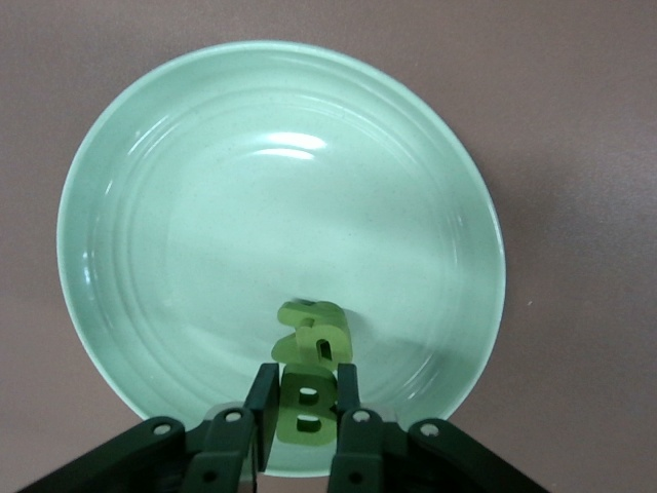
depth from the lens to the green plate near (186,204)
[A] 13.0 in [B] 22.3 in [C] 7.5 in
[C] 7.5 in
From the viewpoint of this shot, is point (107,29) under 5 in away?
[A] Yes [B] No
[B] No
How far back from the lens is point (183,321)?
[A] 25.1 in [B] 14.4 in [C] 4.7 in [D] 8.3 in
[D] 8.3 in
